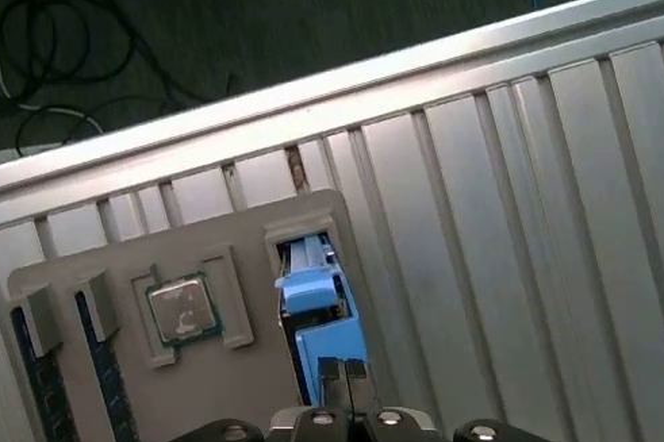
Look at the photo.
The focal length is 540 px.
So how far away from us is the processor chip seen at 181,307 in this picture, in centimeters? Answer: 30.7cm
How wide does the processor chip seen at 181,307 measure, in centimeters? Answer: 3.4cm
